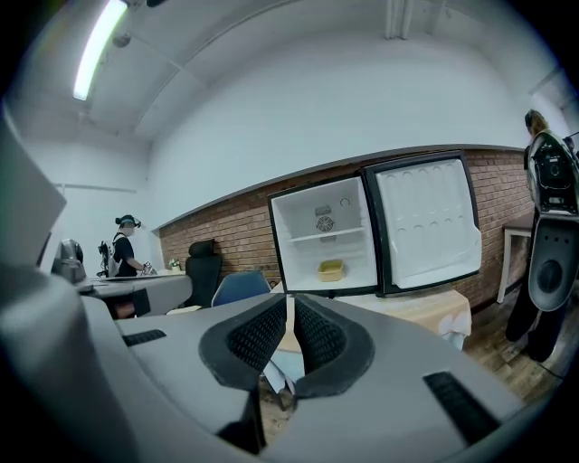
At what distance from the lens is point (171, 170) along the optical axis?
54.84 inches

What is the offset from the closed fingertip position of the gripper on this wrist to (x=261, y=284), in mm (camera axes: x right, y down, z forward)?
(-194, 337, 795)

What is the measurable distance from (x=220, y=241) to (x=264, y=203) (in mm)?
652

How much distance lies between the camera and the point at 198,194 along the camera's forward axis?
1.197 metres

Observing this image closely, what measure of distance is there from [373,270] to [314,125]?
94.4 cm

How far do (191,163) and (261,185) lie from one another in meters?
0.973

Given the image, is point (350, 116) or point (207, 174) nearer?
point (350, 116)

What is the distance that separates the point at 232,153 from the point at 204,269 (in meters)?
1.099

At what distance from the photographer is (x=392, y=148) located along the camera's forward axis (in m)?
0.658

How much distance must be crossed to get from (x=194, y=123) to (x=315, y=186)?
182.7 cm

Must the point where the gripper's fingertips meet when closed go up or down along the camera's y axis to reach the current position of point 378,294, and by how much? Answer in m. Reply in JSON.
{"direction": "down", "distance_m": 0.205}

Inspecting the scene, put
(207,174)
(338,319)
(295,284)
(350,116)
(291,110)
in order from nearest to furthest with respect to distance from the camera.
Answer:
(338,319), (295,284), (350,116), (291,110), (207,174)

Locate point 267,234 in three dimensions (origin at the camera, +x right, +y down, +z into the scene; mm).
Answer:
(-195, 53, 1124)

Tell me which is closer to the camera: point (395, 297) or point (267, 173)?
point (395, 297)

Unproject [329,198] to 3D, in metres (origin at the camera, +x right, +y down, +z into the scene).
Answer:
(0.212, -0.162, 0.721)

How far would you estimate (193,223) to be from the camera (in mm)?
1468

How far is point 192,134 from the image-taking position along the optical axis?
48.24 inches

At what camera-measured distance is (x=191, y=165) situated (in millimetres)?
1229

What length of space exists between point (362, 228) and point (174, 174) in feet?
6.821

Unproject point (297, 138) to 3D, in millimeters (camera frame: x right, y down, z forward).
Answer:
(44, -618, 847)

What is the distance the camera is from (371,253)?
484 millimetres

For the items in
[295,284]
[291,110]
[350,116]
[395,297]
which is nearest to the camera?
[395,297]

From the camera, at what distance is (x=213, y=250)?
1245 millimetres

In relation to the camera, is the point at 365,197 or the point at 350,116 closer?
the point at 365,197

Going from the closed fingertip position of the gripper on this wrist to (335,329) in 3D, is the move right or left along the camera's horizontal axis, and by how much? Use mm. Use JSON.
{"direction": "right", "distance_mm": 30}

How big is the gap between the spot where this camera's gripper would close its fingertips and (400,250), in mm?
474

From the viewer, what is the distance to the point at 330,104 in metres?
0.749
